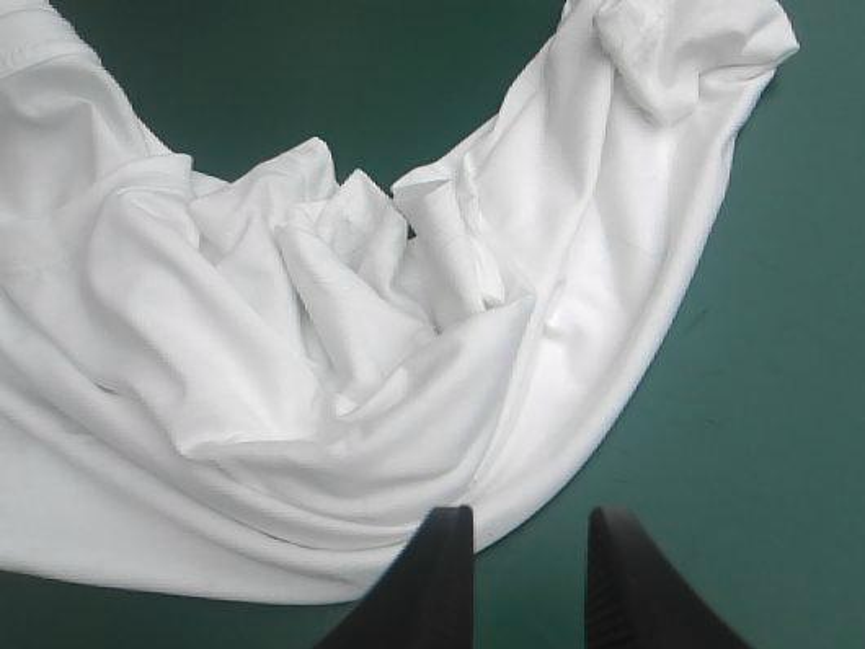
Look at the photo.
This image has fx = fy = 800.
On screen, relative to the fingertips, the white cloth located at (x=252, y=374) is higher.
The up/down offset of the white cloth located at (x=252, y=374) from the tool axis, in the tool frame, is 6 centimetres down.
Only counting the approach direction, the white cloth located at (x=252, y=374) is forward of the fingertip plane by 22 centimetres.
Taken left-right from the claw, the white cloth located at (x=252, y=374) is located 12 centimetres to the left.
